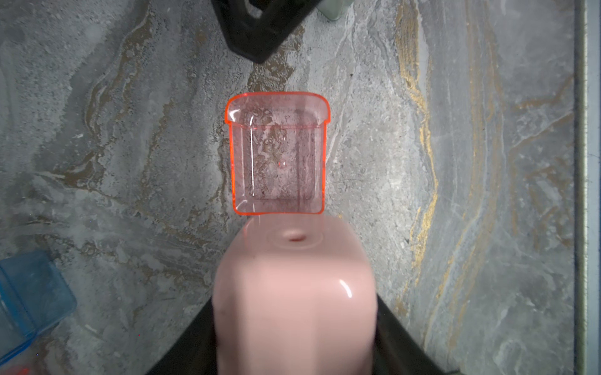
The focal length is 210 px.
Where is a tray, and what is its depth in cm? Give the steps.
Location: (278, 155)
Endpoints: (230, 154), (325, 152)
Size in pixels = sqrt((325 - 230)**2 + (154 - 152)**2) = 95 px
Actual size ~ 6.4 cm
Distance = focal length * actual size / size in pixels = 210 * 6.4 / 95 = 14.1 cm
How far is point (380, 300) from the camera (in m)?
0.087
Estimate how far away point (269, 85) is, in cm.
13.8
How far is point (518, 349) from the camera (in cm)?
14.3
